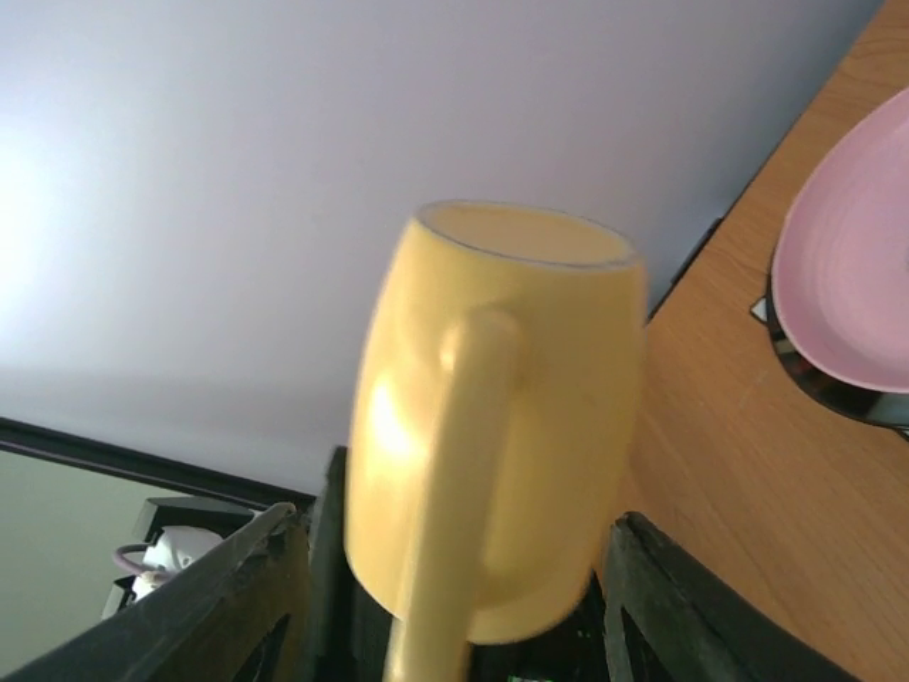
Question: Would turning the camera left swing it away from or toward the dark brown round plate at (x=837, y=395)?
Answer: Away from.

Question: Which half, bottom or top, does the dark brown round plate at (x=837, y=395) occupy after the frame is given a three-quarter turn anticlockwise?
Answer: Bottom.

